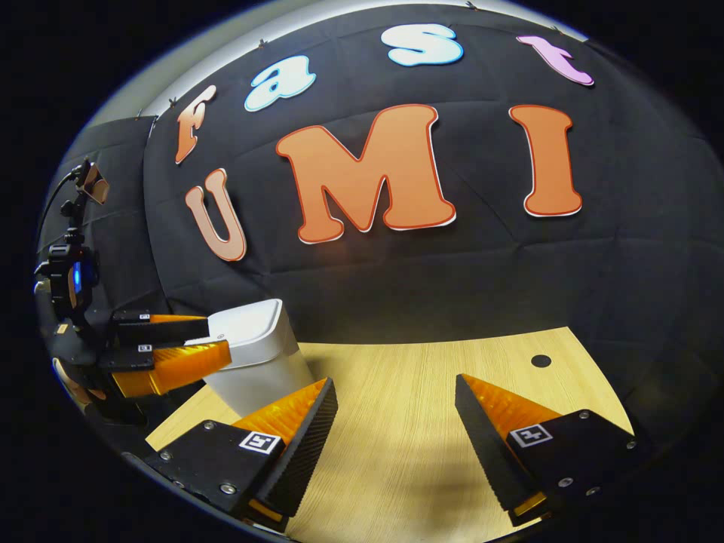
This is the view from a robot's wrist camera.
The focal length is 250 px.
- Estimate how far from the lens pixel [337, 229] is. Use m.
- 0.535 m
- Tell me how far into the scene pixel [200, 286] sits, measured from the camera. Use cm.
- 75.8 cm
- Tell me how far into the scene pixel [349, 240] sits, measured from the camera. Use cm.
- 54.4 cm
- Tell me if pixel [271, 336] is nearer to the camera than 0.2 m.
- No
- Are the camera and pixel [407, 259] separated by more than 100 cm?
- No
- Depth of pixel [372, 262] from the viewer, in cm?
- 55.4 cm
